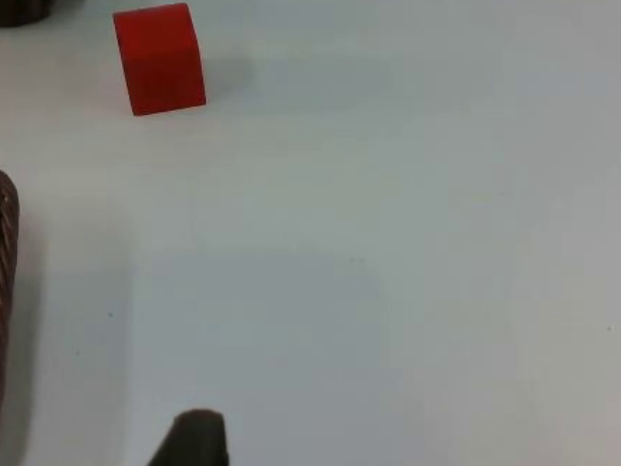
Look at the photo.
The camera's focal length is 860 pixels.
the red cube distance from lens - 534 mm
the red cube real width - 48 mm
